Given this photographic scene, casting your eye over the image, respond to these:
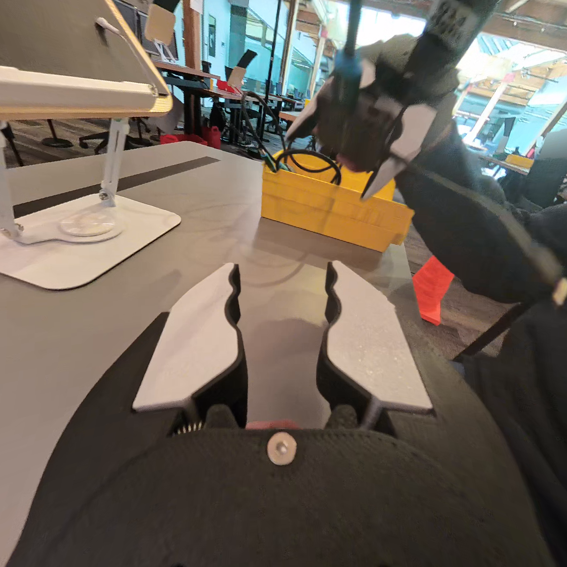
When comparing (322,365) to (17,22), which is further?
(17,22)

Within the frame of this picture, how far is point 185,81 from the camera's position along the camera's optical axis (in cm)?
223.9

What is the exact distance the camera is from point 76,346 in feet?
0.703

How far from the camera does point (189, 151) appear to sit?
0.752 metres

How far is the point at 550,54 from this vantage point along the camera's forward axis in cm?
449.9

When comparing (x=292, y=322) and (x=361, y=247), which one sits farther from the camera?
(x=361, y=247)

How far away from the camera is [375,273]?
41.7 cm

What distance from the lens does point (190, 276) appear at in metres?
0.315

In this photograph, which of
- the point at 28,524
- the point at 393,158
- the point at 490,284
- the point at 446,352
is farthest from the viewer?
the point at 446,352

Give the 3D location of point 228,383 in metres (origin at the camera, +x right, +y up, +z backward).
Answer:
(-0.016, -0.029, -0.069)

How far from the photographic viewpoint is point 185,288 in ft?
0.973

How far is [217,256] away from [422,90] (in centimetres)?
29.8

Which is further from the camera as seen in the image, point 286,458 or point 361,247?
point 361,247

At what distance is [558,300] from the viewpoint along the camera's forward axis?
0.890ft

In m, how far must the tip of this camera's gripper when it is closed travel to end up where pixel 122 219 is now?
0.362

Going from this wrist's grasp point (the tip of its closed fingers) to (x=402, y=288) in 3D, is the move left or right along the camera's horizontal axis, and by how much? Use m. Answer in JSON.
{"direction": "right", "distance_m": 0.200}

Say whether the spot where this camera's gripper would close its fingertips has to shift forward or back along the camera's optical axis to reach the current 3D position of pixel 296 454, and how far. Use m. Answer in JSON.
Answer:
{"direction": "back", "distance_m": 0.094}

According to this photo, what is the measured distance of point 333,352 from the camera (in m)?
0.074

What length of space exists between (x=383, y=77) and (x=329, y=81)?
0.090 metres

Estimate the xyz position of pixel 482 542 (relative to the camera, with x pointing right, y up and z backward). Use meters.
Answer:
(0.032, -0.041, -0.038)

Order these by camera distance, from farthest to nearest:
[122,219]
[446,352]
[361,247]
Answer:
[446,352] > [361,247] > [122,219]

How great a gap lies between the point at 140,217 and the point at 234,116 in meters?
4.314

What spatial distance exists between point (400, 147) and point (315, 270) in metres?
0.218

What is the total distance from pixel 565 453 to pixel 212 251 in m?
0.424

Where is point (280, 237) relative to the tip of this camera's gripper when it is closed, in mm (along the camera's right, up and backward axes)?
(-6, 76, -305)

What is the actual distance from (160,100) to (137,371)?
1.381 ft

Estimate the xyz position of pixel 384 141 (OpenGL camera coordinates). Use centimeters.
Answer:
(7.7, 10.8, -18.2)
